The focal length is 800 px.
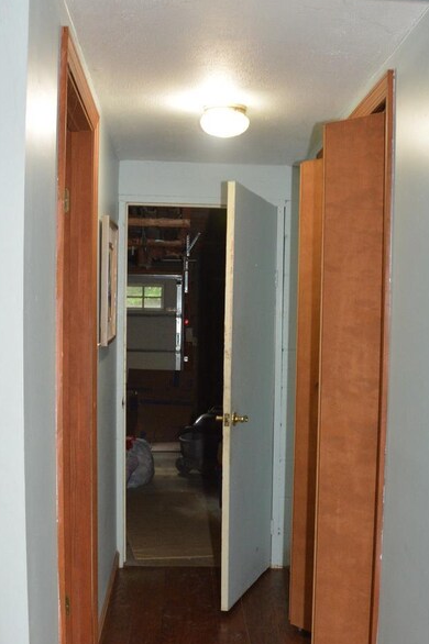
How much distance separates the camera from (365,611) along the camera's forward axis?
111 inches

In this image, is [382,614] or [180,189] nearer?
[382,614]

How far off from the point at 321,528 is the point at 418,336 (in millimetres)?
980

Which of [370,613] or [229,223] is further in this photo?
[229,223]

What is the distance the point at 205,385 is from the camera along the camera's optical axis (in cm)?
894

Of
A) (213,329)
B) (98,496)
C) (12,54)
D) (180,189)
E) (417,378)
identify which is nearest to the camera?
(12,54)

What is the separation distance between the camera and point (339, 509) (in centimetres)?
292

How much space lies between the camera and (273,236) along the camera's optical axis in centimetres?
461

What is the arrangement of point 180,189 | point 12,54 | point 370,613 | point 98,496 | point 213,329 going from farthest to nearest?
1. point 213,329
2. point 180,189
3. point 98,496
4. point 370,613
5. point 12,54

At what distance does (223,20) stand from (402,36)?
565 mm

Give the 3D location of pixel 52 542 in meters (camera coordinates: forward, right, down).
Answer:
(2.19, -0.45, 0.61)

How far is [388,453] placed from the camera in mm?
2624

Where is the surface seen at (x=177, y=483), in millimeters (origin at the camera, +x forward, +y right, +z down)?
(7136, -332, 1450)

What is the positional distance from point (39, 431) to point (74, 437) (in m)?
1.21

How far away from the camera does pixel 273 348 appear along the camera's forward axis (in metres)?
4.64

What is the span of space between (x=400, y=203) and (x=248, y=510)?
2144 mm

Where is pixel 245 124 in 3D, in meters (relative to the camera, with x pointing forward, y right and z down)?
(3.53, 0.14, -0.84)

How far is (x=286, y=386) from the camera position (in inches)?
186

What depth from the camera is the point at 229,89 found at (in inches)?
129

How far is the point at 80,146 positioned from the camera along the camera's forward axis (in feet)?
10.6

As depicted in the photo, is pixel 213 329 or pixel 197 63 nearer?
pixel 197 63

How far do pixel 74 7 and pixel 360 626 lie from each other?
2.28 meters

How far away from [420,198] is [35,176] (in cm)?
111
